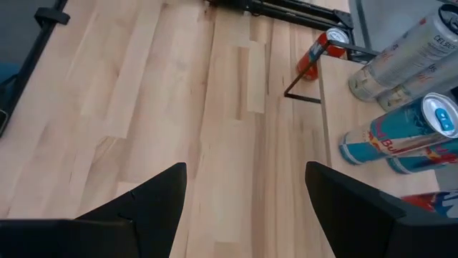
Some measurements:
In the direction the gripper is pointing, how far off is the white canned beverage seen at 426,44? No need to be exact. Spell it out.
Twenty-two centimetres
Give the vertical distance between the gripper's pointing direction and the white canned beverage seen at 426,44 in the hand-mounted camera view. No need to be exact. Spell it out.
Up six centimetres
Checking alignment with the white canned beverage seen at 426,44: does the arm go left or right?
Right
